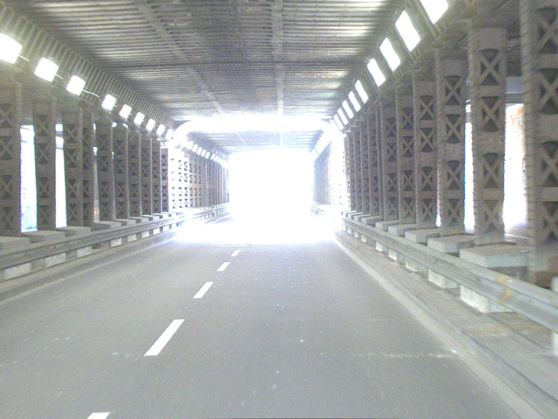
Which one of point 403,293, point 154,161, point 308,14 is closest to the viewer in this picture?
point 403,293

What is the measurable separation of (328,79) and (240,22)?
466 inches

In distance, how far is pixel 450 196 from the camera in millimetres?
18882

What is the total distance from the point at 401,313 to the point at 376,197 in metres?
22.7

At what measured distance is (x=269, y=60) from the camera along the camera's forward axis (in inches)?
1169

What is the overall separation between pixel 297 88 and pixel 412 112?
11.9 meters

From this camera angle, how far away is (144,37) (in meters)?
24.5

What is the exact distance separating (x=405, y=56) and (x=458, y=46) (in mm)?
4513

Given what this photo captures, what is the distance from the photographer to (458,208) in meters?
18.7

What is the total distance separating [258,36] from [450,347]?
14305 millimetres

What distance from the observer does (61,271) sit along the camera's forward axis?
22.3 m

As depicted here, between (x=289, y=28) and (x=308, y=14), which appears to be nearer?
(x=308, y=14)

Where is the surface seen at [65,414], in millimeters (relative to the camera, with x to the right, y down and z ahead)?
(-1494, 1420, 8375)

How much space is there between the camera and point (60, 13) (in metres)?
21.0

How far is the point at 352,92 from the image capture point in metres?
38.8

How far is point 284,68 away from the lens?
31569mm

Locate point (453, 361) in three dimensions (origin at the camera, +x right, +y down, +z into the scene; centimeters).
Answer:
(161, 138, 1096)

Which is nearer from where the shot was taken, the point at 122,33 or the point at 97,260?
the point at 122,33

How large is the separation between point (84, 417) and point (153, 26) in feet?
50.6

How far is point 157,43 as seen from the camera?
2567 centimetres

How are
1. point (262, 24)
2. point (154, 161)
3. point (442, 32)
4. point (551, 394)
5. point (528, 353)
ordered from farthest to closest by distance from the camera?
point (154, 161) > point (262, 24) > point (442, 32) > point (528, 353) > point (551, 394)

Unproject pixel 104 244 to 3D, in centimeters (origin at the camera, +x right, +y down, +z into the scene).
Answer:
(-414, 82, 2834)

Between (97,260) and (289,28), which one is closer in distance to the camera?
(289,28)
